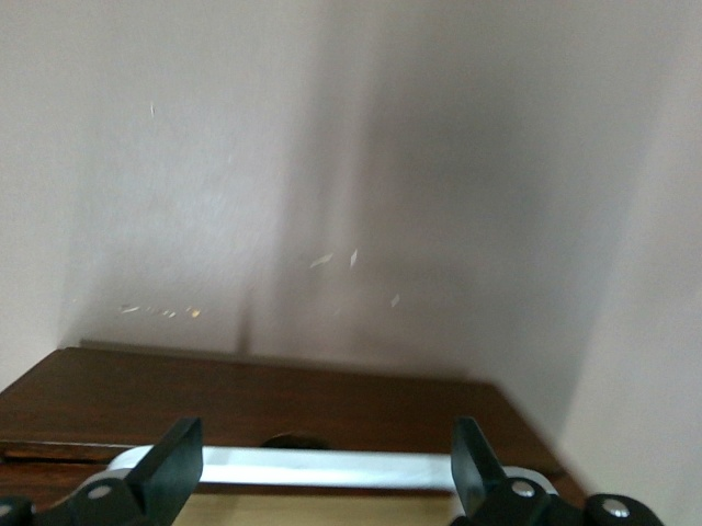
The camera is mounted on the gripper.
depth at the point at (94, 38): 10.2 inches
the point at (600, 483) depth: 15.9 inches
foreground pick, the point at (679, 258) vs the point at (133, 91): the point at (133, 91)
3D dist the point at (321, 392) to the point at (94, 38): 10.6 inches
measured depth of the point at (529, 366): 14.3 inches
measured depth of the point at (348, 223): 12.3 inches
